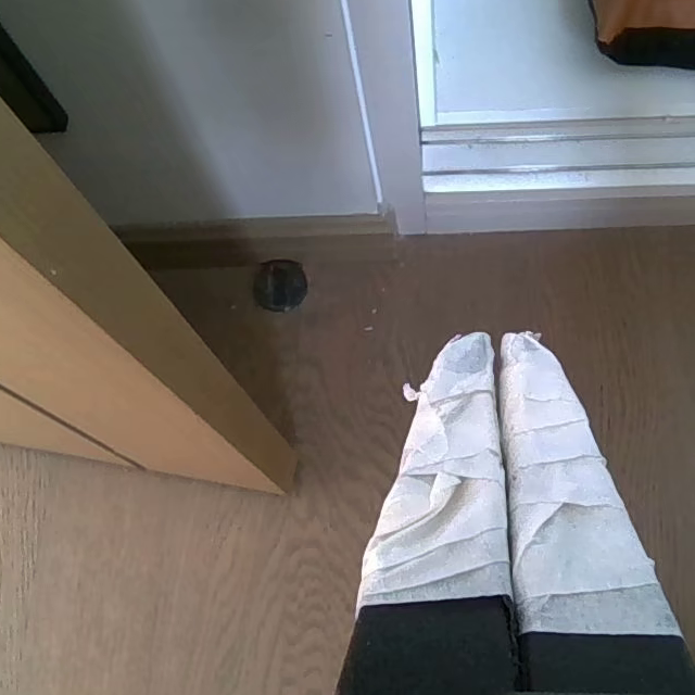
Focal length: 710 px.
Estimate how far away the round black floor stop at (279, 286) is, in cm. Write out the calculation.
Actual size ~ 6.2 cm
Edge pixels: (253, 286), (306, 286)
Apparent size = 306 - 253 = 53 px
Depth = focal length * actual size / apparent size = 710 * 6.2 / 53 = 83.1 cm
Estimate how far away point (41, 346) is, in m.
0.387
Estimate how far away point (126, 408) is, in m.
0.488
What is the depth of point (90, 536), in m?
0.733
